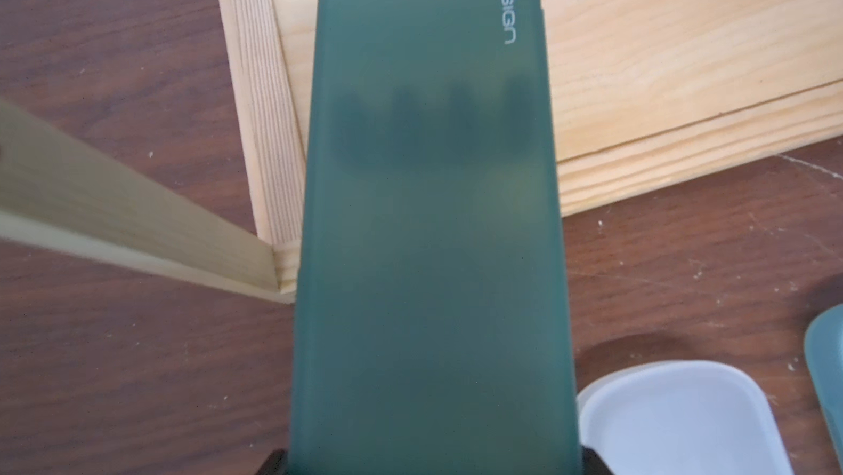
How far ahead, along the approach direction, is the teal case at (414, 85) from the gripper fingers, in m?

0.049 m.

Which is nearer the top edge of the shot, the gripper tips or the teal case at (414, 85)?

The teal case at (414, 85).

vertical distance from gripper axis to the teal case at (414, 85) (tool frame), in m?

Up 0.080 m.

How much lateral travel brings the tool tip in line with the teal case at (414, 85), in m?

Left 0.009 m.

